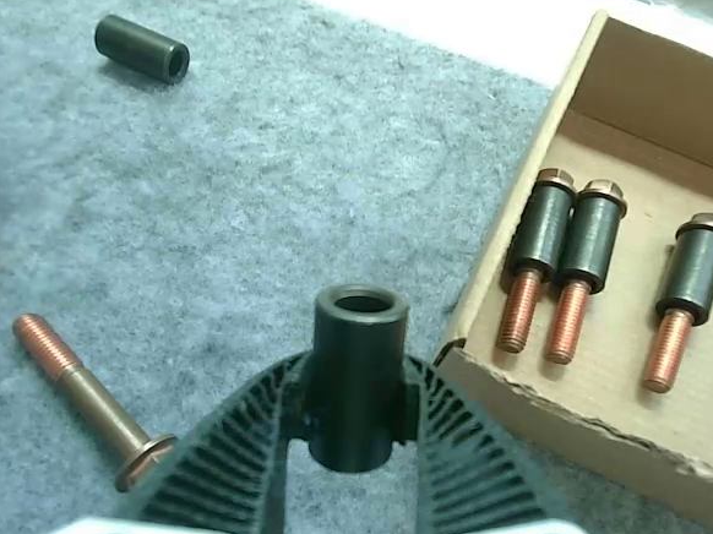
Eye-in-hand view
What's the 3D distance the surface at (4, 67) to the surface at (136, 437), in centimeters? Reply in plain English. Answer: 17.4cm or so.
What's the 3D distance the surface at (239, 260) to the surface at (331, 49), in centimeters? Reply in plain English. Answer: 11.7cm or so.
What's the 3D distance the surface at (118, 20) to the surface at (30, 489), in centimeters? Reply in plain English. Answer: 18.2cm or so.
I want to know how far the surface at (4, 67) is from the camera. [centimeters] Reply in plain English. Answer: I'd estimate 24.1cm.
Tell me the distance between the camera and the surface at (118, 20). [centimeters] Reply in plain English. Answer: 23.6cm from the camera.
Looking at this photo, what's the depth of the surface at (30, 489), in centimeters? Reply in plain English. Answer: About 17.0cm.
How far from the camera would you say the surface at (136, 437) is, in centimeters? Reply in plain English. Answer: The camera is 17.1cm from the surface at (136, 437).
